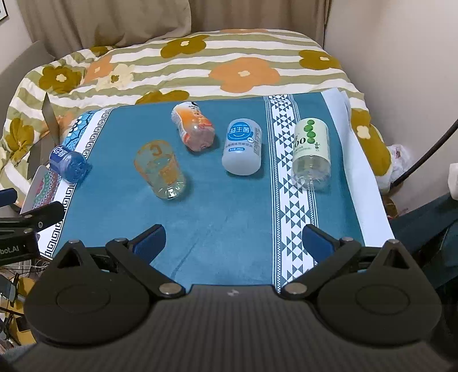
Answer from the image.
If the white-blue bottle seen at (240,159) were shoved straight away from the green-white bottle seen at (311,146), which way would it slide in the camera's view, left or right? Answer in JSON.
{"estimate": "left"}
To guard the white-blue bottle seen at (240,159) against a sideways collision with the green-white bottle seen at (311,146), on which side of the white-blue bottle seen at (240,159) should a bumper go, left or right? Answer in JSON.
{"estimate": "right"}
